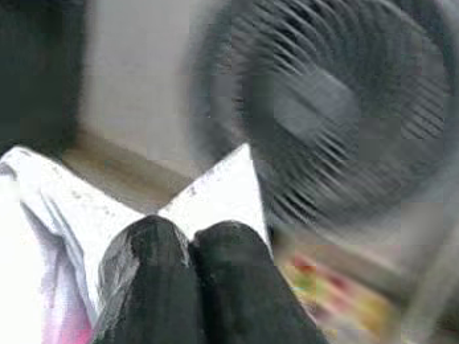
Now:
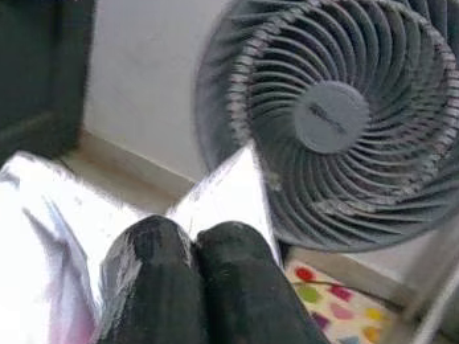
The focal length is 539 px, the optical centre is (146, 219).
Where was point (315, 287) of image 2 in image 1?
[313, 279]
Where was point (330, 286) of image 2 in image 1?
[328, 278]
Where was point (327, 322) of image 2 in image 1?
[326, 313]
